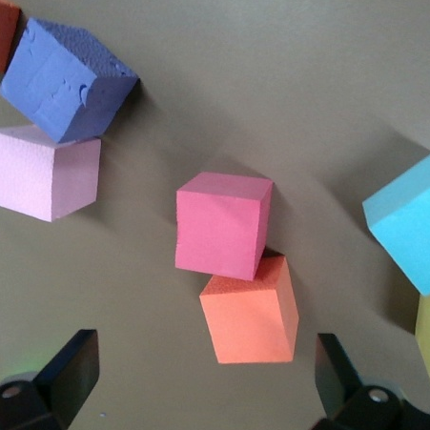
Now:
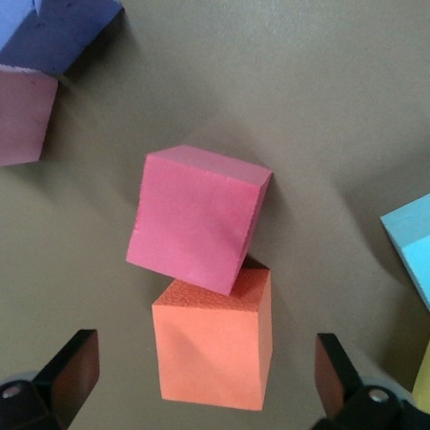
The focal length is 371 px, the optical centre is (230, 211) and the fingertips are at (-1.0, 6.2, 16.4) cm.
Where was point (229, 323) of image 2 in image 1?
[257, 301]
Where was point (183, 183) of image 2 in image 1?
[206, 206]
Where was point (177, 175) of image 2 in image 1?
[200, 201]
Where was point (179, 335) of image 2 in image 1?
[222, 314]
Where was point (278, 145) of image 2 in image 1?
[274, 160]
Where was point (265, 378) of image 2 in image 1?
[293, 336]
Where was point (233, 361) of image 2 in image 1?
[265, 328]
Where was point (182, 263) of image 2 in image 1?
[215, 263]
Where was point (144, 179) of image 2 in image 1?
[178, 208]
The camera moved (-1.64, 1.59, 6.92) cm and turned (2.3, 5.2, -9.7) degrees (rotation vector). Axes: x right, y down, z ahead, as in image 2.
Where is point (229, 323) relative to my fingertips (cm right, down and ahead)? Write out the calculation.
Same point in image 1: (257, 301)
Lens distortion: small
Corrected for the turn = (257, 301) rotated by (-2.3, -5.2, 9.7) degrees = (207, 317)
Disparity in x = 207 - 229 = -22 px
Pixels from centre = 207 - 230 = -23 px
Depth = (focal length × move right - pixels from centre × move ahead) / disparity = (371 × (-1.64) - (-23) × 6.92) / (-22) = (-608.44 - (-159.16)) / (-22) = -449.28 / (-22) = 20.4 cm
Right of the camera = (x - centre x) × depth / focal length = (229 - 230) × 20.4 / 371 = -0.1 cm
Down from the camera = (y - centre y) × depth / focal length = (323 - 211) × 20.4 / 371 = 6.2 cm
Offset = (right, down, depth) - fingertips = (-0.1, 6.2, 20.4) - (-1.0, 6.2, 16.4) = (0.9, 0.0, 4.0) cm
Would the fingertips close on that exact spot? no
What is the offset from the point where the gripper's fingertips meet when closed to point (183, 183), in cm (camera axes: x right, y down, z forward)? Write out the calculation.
Same point in image 1: (206, 206)
Lens distortion: small
Corrected for the turn = (206, 206) rotated by (-2.3, -5.2, 9.7) degrees = (172, 214)
Disparity in y = 214 - 183 = 31 px
Pixels from centre = 214 - 211 = 3 px
Depth = (focal length × move down - pixels from centre × move ahead) / disparity = (371 × 1.59 - 3 × 6.92) / 31 = (589.89 - 20.76) / 31 = 569.13 / 31 = 18.4 cm
Right of the camera = (x - centre x) × depth / focal length = (183 - 230) × 18.4 / 371 = -2.3 cm
Down from the camera = (y - centre y) × depth / focal length = (183 - 211) × 18.4 / 371 = -1.4 cm
Offset = (right, down, depth) - fingertips = (-2.3, -1.4, 18.4) - (-1.0, 6.2, 16.4) = (-1.3, -7.6, 2.0) cm
Would the fingertips close on that exact spot? no
